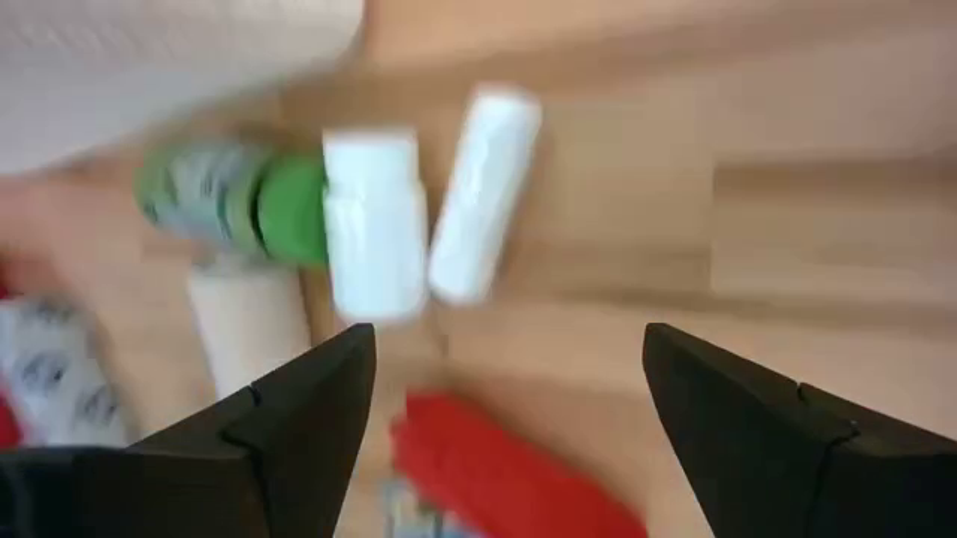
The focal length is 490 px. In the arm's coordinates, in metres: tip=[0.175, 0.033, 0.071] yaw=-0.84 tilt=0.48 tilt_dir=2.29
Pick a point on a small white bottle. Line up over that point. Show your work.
Small white bottle: pixel (503, 121)
Where the gripper would land: (609, 253)
Gap right in the image ~ -0.038 m
Gap up in the image ~ 0.045 m
Image right, in the arm's axes = (cos(yaw), sin(yaw)) = (cos(-0.84), sin(-0.84)) = (0.667, -0.745)
Image up, in the arm's axes = (-sin(yaw), cos(yaw)) = (0.745, 0.667)
Move = gap right * image right + gap up * image up = -0.038 * (0.667, -0.745) + 0.045 * (0.745, 0.667) = (0.008, 0.058) m
Goal = tip + move = (0.175, 0.033) + (0.008, 0.058) = (0.183, 0.091) m
Length of the move = sqrt(0.008**2 + 0.058**2) = 0.059 m
Lined up to begin with (within 0.02 m)? 0.059 >= 0.02, so no
